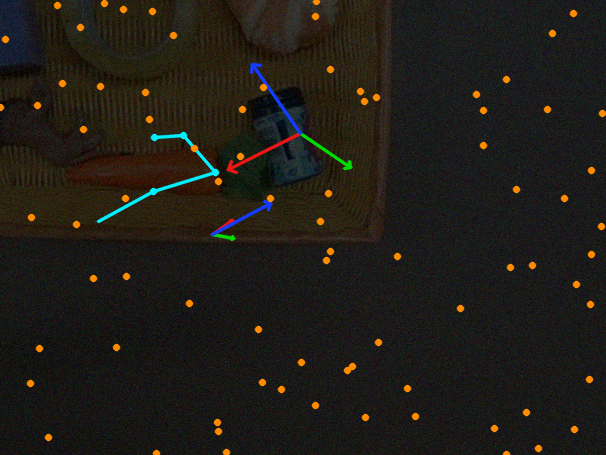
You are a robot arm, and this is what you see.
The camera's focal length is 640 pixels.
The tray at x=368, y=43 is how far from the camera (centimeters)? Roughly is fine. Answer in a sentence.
As far as I can tell, the tray at x=368, y=43 is 54cm from the camera.
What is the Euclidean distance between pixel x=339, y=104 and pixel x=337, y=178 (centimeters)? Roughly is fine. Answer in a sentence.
Going straight from pixel x=339, y=104 to pixel x=337, y=178 covers 7cm.
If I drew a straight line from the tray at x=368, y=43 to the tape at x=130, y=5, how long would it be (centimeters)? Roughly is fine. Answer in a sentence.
Measured in 3D, the distance from the tray at x=368, y=43 to the tape at x=130, y=5 is 21cm.
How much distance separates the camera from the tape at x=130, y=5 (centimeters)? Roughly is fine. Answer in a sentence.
From where the picture was taken, the tape at x=130, y=5 is about 56cm away.
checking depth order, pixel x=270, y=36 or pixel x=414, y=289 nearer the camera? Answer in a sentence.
Of pixel x=270, y=36 and pixel x=414, y=289, the one in front from the camera's view is pixel x=270, y=36.
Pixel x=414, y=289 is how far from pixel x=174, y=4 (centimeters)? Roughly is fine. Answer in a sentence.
Between pixel x=174, y=4 and pixel x=414, y=289, the distance is 35cm.
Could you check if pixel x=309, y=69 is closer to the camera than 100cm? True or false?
True.
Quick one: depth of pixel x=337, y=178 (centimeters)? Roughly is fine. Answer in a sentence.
The distance between the lens and pixel x=337, y=178 is 59cm.
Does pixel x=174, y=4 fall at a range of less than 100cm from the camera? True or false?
True.
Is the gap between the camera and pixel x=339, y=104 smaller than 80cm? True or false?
True.
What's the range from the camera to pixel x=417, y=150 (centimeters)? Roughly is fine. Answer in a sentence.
The depth at pixel x=417, y=150 is 60cm.
